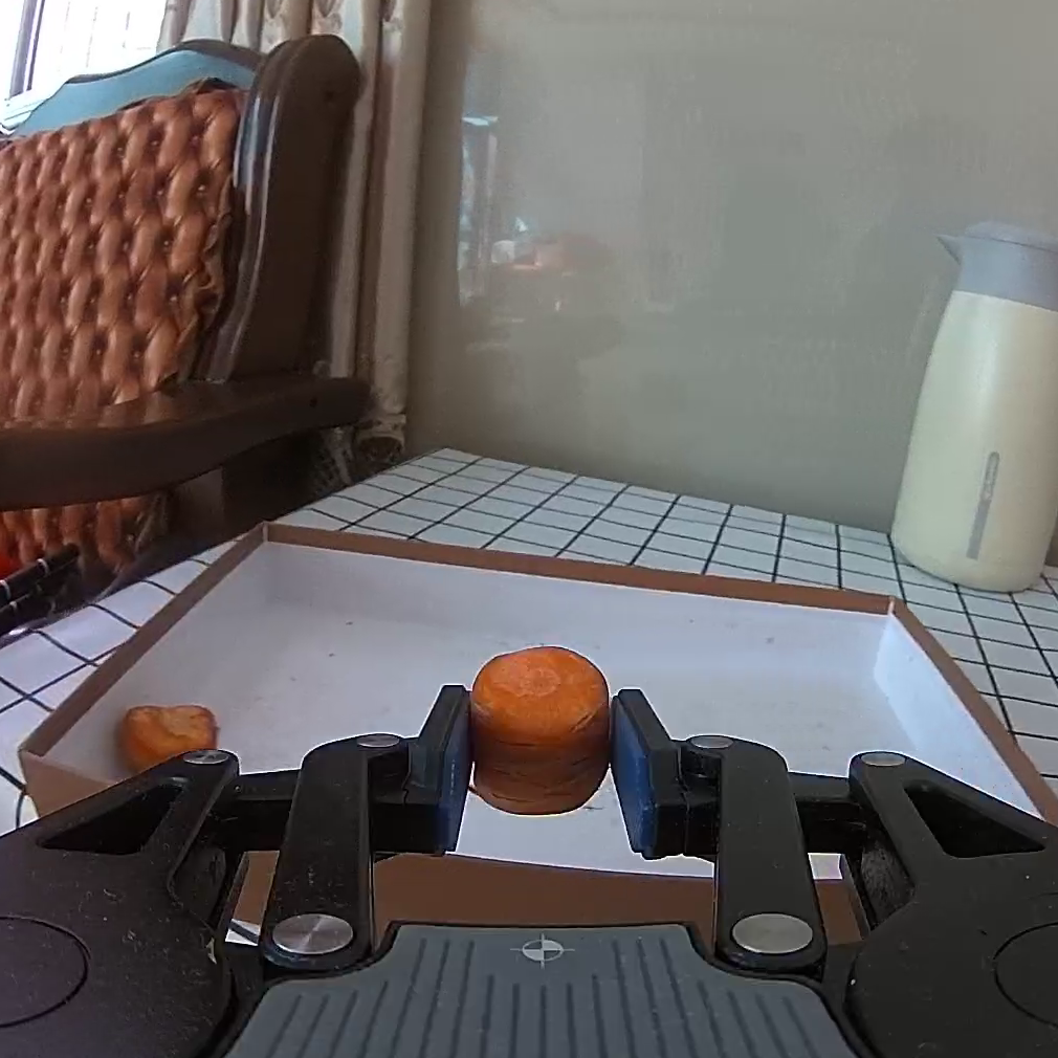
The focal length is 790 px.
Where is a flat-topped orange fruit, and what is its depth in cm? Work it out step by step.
Position in the image: (541, 701)
Edge pixels: (539, 646), (539, 814)
Apparent size = 814 - 646 = 168 px
Physical size ≈ 3.2 cm
Depth = focal length × physical size / apparent size = 790 × 3.2 / 168 = 15.0 cm
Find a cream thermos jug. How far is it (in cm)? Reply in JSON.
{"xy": [989, 455], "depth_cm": 49.5}
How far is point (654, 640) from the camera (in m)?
0.385
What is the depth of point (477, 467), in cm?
70.5
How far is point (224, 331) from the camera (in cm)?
61.6
